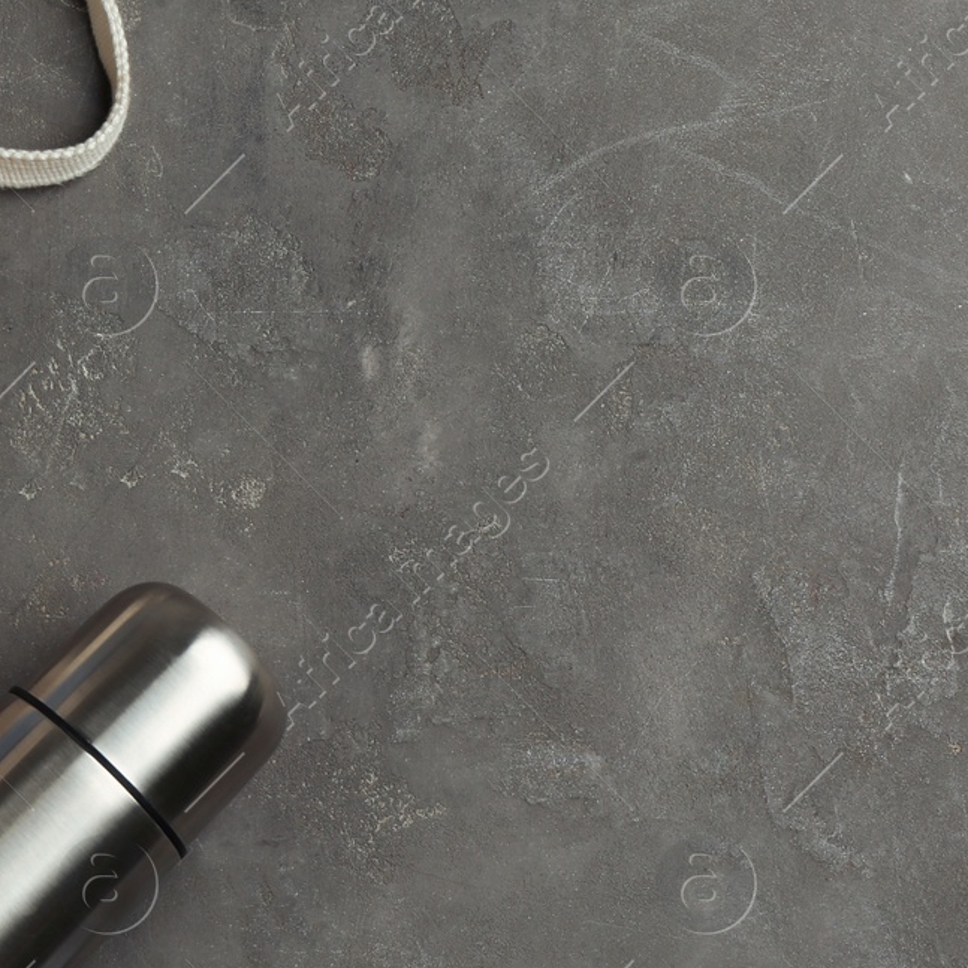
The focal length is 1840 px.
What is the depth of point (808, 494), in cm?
65.4
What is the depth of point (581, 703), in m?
0.644
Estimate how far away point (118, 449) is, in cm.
64.2
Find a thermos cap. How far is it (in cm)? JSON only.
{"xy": [166, 702], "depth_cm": 57.4}
